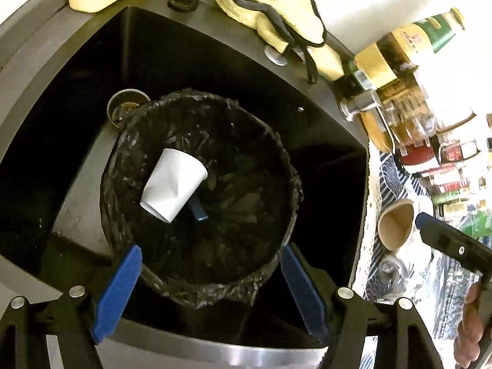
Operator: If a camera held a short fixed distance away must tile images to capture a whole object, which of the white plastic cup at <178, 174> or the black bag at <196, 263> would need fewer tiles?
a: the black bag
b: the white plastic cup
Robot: b
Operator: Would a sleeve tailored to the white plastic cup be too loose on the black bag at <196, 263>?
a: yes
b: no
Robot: b
